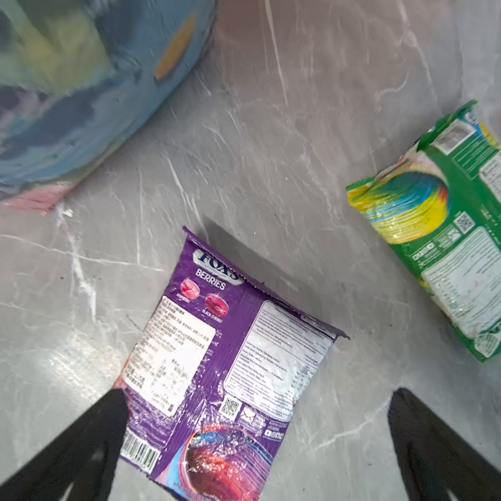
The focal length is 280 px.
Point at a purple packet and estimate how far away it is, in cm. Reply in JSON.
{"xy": [234, 360], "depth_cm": 19.0}
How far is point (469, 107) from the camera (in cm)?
23.3
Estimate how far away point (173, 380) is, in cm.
18.8
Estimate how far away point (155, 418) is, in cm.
18.6
